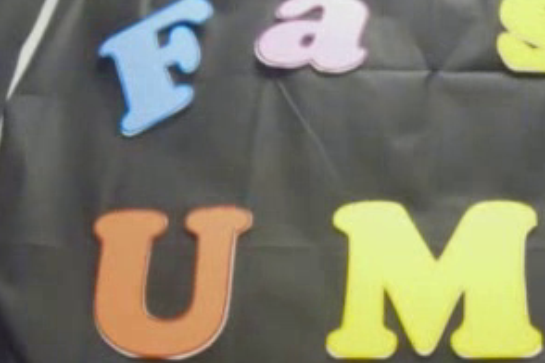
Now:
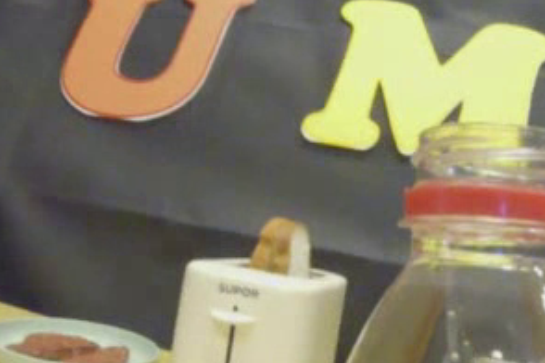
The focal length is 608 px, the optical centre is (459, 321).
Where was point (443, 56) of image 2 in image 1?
[437, 250]
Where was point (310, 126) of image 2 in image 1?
[334, 344]
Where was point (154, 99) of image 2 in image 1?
[188, 336]
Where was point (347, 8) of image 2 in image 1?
[338, 216]
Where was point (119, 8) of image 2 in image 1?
[128, 245]
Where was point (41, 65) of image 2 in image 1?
[73, 310]
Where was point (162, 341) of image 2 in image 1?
out of view
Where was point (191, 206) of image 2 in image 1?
out of view
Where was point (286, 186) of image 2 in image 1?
out of view
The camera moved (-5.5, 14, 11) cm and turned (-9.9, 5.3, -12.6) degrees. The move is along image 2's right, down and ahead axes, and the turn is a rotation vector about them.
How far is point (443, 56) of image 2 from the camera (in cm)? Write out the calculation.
Match in image 1: (437, 250)
Lens distortion: too large to triangulate
Estimated depth ~ 83.9 cm
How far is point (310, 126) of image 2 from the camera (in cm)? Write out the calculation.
Match in image 1: (334, 344)
Lens distortion: too large to triangulate
Estimated depth ~ 82.2 cm
